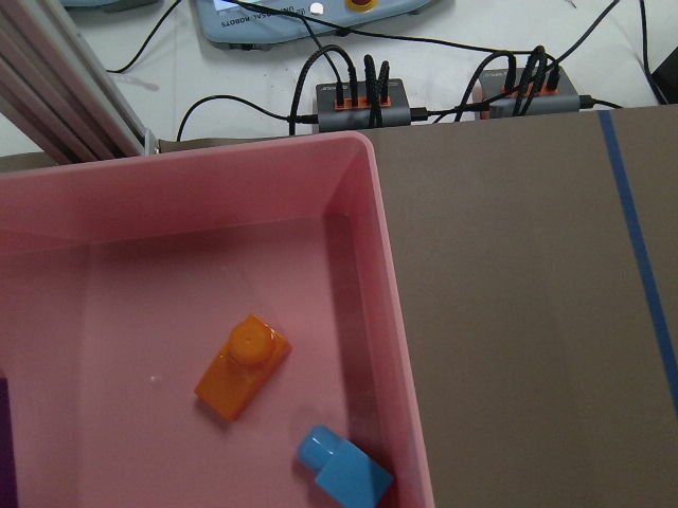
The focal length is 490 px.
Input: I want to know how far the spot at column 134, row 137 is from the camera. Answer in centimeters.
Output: 34.9 centimeters
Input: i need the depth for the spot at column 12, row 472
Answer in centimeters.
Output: 32.2 centimeters
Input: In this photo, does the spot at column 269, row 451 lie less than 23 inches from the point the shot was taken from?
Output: Yes
